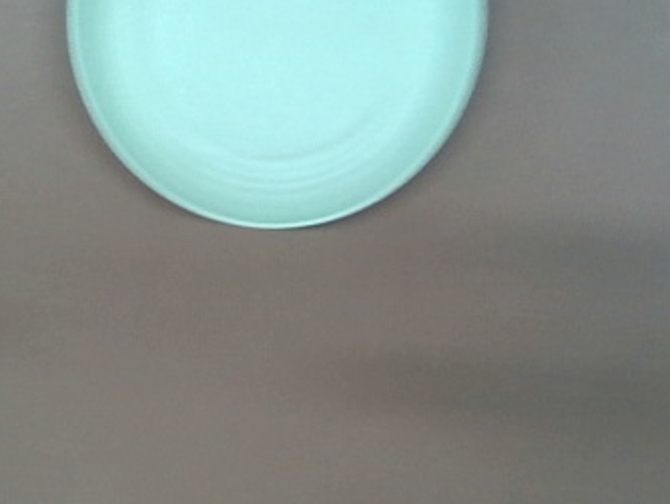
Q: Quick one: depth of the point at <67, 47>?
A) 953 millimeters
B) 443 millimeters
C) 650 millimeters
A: B
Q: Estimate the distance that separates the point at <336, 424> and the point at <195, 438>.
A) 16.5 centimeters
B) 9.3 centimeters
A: B
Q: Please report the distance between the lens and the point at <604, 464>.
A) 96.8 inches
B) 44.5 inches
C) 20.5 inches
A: C
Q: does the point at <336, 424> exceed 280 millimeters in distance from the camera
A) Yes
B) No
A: A
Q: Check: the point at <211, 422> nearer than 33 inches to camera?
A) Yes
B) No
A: A
